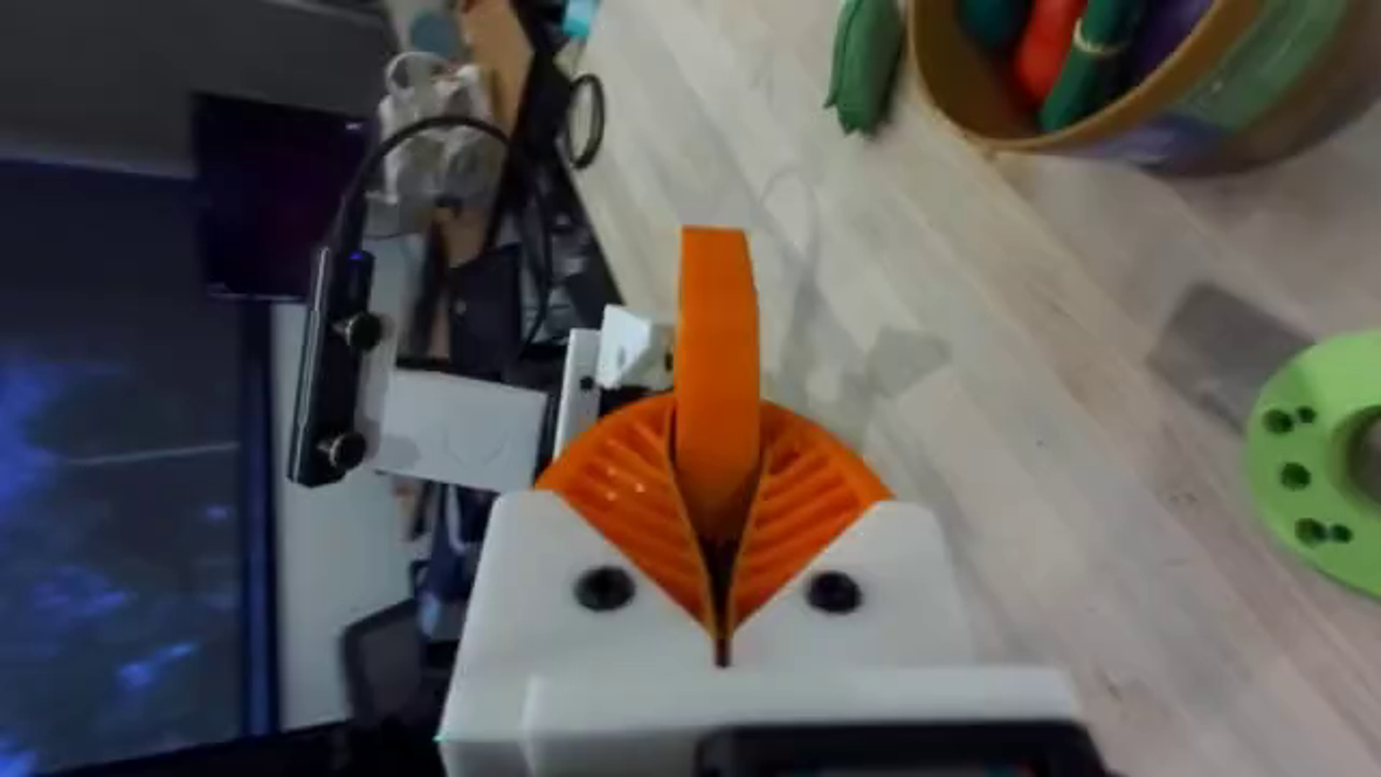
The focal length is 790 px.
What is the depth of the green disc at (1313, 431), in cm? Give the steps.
Actual size ~ 7.2 cm
Endpoints: (1313, 348), (1313, 564)
Size in the image = 564 - 348 = 216 px
Distance from the camera = focal length * actual size / size in the image = 790 * 7.2 / 216 = 26.3 cm
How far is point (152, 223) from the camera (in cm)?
264.9
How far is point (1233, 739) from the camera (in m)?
0.30
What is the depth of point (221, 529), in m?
2.24
